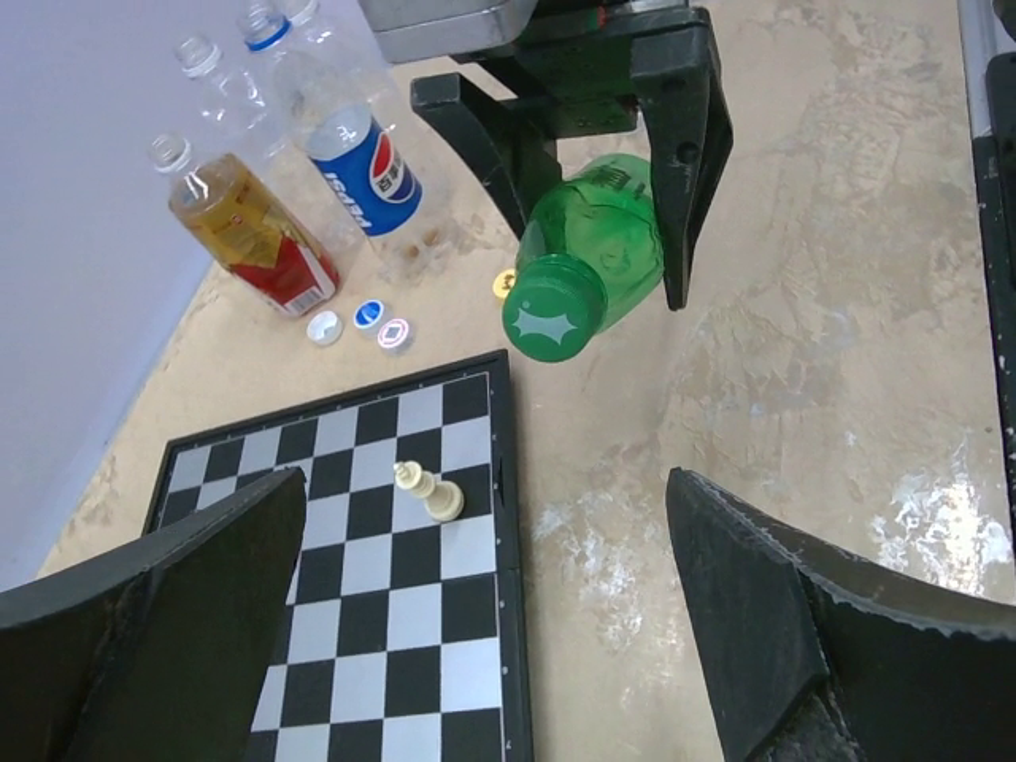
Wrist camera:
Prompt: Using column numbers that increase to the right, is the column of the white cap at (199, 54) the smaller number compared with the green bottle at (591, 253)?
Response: yes

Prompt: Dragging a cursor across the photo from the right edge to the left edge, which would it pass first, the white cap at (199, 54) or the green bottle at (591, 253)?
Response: the green bottle

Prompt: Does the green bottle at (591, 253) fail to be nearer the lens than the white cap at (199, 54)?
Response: no

